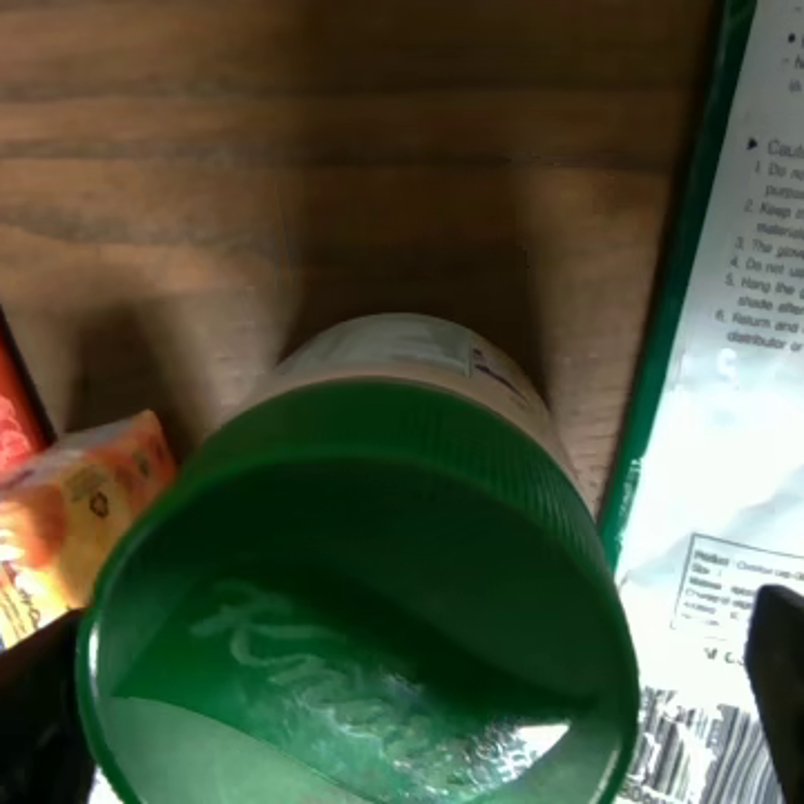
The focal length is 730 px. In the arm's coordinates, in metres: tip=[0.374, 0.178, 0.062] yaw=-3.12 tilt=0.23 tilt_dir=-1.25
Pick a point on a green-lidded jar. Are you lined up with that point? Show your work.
Green-lidded jar: at (362, 604)
Going straight down, the gripper lands at: (409, 664)
Offset right in the picture ≈ -0.004 m
Offset up in the picture ≈ 0.017 m
Picture right, in the arm's axes = (cos(yaw), sin(yaw)) = (cos(-3.12), sin(-3.12)) = (-1.000, -0.022)
Picture up, in the arm's axes = (-sin(yaw), cos(yaw)) = (0.022, -1.000)
Move = offset right · picture right + offset up · picture up = -0.004 · (-1.000, -0.022) + 0.017 · (0.022, -1.000) = (0.004, -0.017) m
New position = tip + move = (0.374, 0.178) + (0.004, -0.017) = (0.378, 0.161) m
Length of the move = √(0.004² + (-0.017)²) = 0.017 m
Lined up (within 0.02 m)? 0.017 < 0.02, so yes
